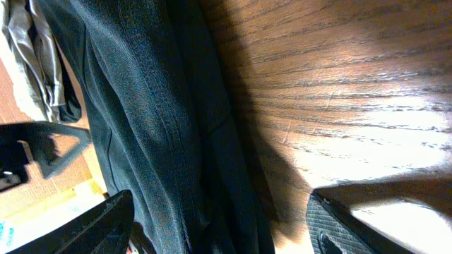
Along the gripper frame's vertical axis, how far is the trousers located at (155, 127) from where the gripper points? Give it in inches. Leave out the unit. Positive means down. -1.1
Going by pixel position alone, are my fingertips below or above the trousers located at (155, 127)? below
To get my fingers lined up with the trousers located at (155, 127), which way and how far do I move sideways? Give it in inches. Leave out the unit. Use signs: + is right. -1.2
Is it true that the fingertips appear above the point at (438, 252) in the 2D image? yes
